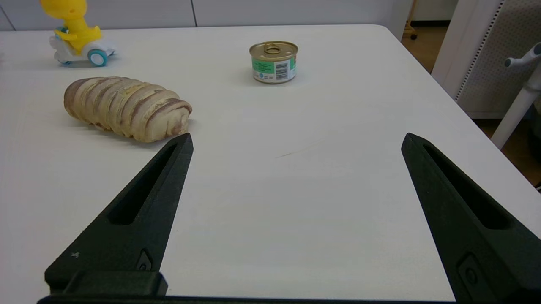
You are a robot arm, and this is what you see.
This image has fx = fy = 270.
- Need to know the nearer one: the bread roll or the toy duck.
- The bread roll
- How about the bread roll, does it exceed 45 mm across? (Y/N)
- Y
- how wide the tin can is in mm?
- About 63 mm
